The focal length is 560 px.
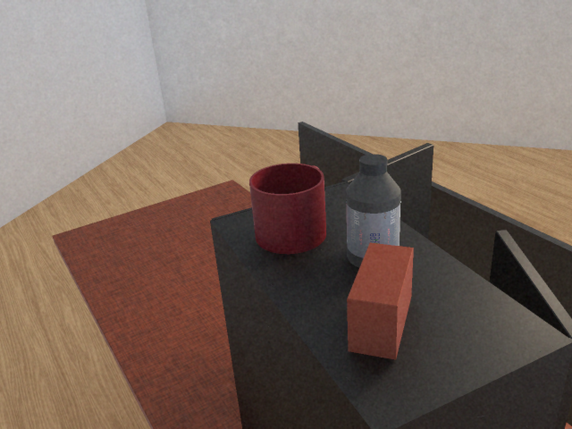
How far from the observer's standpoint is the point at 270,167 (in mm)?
721

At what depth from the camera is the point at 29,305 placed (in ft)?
8.030

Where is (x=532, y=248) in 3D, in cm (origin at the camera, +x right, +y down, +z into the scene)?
(56.0, 7.8, 126.5)

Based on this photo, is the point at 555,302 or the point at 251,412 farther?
the point at 251,412

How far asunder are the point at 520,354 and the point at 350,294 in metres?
0.166

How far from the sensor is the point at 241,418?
951 millimetres

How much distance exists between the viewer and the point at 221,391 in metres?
1.085

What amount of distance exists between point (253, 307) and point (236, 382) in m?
0.277

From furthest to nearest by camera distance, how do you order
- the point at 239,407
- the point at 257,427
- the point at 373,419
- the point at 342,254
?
the point at 239,407 > the point at 257,427 > the point at 342,254 > the point at 373,419

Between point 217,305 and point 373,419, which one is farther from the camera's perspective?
point 217,305

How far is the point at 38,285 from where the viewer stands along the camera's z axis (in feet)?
8.448

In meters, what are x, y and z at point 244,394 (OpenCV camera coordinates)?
(-0.064, 0.280, 0.876)

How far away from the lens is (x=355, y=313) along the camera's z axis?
0.504m

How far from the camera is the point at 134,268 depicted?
1.486 metres

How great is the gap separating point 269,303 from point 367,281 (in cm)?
14.1

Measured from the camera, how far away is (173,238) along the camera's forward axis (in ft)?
5.282

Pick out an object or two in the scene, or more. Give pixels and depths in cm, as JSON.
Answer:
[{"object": "bottle", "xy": [372, 208], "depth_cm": 60.5}, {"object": "mug", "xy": [289, 213], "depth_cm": 65.8}, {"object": "block", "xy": [380, 300], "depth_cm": 49.3}]

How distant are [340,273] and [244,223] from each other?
17.4 centimetres
